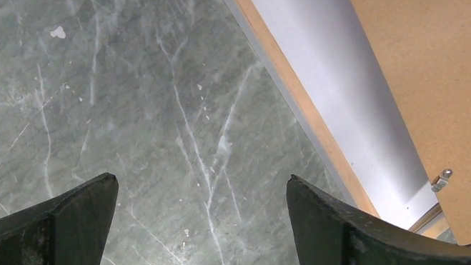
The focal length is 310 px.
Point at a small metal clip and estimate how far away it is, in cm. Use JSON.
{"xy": [442, 180], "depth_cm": 26.6}
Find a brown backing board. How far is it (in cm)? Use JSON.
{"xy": [437, 14], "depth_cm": 21.0}
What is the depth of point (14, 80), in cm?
27.3
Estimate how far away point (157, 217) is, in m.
0.304
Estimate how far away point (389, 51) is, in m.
0.230
